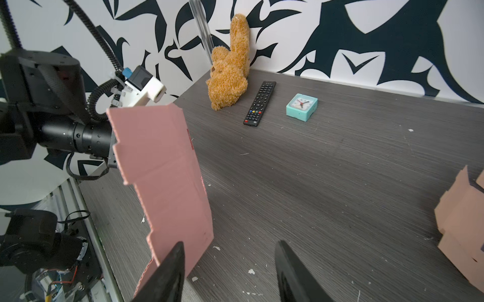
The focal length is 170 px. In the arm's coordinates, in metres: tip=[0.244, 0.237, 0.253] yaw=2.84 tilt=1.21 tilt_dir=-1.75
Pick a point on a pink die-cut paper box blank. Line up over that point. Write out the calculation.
Pink die-cut paper box blank: at (157, 160)
Where the gripper would land: (274, 290)
Error right in the picture ≈ -0.028 m
Error up in the picture ≈ 0.034 m
Picture right, in the arm's axes = (cos(yaw), sin(yaw)) = (cos(2.84), sin(2.84)) = (-0.955, 0.297)
Picture up, in the arm's axes = (-sin(yaw), cos(yaw)) = (-0.297, -0.955)
Move = error right * picture right + error up * picture up = -0.028 * (-0.955, 0.297) + 0.034 * (-0.297, -0.955) = (0.017, -0.041) m
Target = tip + move = (0.244, 0.237) + (0.017, -0.041) = (0.261, 0.196) m
Distance to move = sqrt(0.017^2 + (-0.041)^2) = 0.044 m
Lined up to begin with (within 0.02 m)? 0.044 >= 0.02, so no
